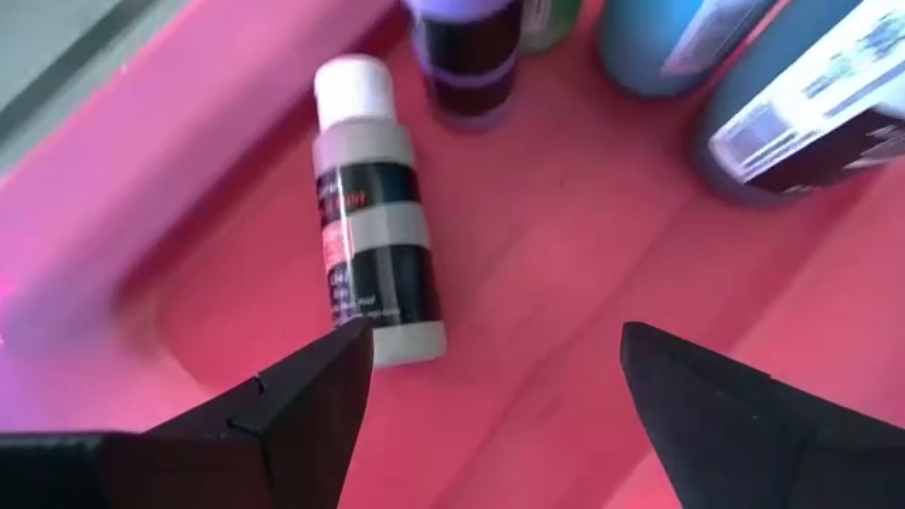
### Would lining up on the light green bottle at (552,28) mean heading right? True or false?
true

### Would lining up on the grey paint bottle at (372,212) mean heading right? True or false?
false

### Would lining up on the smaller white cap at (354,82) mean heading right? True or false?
false

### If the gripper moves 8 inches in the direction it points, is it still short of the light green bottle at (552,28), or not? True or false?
false

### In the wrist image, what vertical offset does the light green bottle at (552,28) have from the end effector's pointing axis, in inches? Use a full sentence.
In the wrist camera image, the vertical offset of the light green bottle at (552,28) from the gripper's pointing line is 3 inches up.

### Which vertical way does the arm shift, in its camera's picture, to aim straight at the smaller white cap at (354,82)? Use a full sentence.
In the gripper's camera frame, the direction toward the smaller white cap at (354,82) is up.

